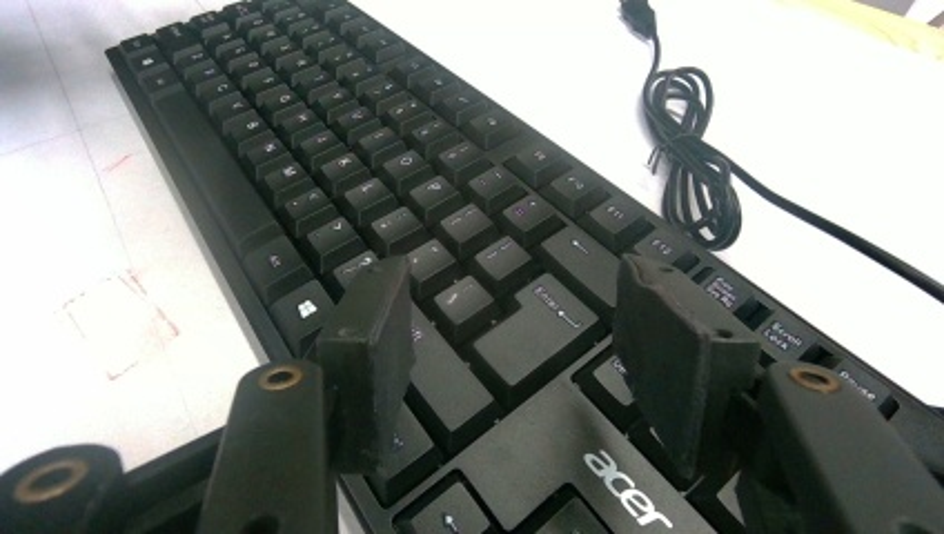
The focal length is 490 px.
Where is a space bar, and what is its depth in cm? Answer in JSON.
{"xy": [248, 223], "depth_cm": 16.8}
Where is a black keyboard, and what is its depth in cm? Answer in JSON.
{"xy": [346, 161], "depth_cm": 18.3}
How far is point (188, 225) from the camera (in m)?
0.19
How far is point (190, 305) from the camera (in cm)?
16.9
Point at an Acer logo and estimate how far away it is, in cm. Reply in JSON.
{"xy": [637, 503], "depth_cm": 11.1}
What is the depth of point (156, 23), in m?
0.31
